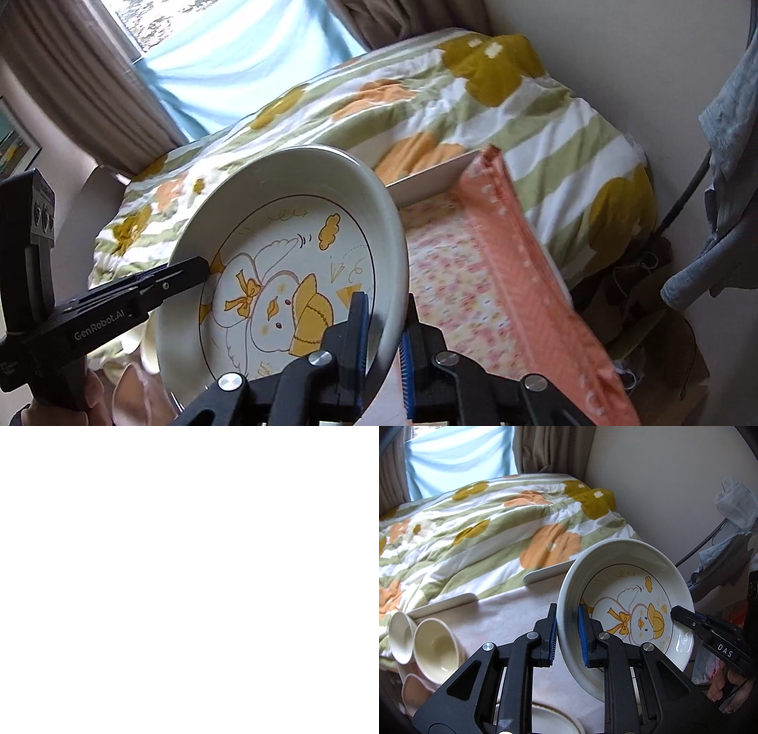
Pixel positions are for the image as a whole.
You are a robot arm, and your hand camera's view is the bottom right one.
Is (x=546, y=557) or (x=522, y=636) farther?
(x=546, y=557)

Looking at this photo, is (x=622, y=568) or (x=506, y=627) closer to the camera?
(x=622, y=568)

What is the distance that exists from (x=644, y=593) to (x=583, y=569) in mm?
82

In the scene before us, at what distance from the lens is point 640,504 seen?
2.540 ft

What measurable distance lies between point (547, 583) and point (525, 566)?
25.5 cm

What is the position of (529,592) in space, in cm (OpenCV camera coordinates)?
(-7.6, 4.3, 27.8)

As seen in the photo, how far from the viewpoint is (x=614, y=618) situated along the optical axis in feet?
0.441

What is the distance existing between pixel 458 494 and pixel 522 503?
478 millimetres

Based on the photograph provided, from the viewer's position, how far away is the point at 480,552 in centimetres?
46.8

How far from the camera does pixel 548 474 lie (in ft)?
3.200

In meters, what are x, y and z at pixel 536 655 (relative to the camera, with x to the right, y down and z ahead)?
(-0.017, 0.044, 0.065)

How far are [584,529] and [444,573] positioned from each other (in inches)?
25.05

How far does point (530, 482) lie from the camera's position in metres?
0.799

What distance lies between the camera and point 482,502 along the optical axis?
0.653 meters

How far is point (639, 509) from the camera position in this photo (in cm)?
78.9

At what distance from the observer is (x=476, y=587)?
0.426m

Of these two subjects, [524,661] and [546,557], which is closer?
[524,661]
